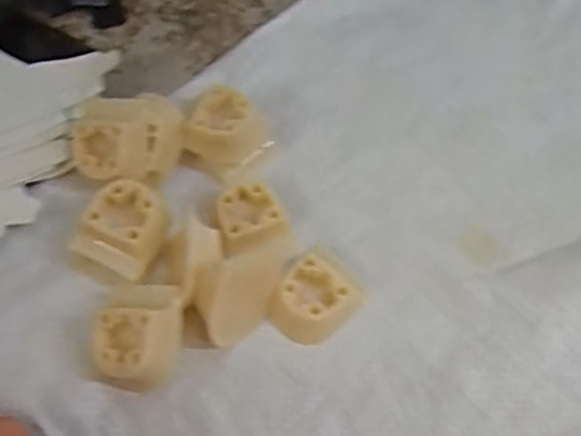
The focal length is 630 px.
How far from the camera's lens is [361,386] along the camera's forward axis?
0.956ft

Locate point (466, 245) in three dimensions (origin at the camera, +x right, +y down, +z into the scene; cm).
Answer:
(9.1, 1.4, 32.7)

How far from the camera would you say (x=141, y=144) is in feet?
1.051

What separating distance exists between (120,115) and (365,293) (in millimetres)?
150

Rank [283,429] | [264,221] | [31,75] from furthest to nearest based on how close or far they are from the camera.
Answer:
[31,75], [264,221], [283,429]

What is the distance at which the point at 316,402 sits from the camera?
11.32 inches

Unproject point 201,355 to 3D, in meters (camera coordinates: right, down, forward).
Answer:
(-0.041, 0.064, 0.293)

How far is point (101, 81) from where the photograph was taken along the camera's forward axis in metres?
0.348

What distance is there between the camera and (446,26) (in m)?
0.395

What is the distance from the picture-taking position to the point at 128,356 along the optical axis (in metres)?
0.271

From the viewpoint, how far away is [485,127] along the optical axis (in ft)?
1.178

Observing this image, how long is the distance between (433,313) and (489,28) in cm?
19.6

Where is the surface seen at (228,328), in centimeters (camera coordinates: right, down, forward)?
(-2.8, 5.0, 28.8)

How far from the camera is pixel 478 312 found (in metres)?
0.308

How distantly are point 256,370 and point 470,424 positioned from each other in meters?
0.099

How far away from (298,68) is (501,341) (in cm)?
19.3

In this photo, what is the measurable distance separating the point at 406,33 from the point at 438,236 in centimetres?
14.0

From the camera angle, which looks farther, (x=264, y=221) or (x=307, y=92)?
(x=307, y=92)

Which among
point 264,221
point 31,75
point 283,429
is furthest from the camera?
point 31,75

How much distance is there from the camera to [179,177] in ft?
1.121

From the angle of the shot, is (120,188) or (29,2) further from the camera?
(29,2)

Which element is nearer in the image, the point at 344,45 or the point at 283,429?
the point at 283,429

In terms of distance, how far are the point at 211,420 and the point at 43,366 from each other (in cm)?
8.1
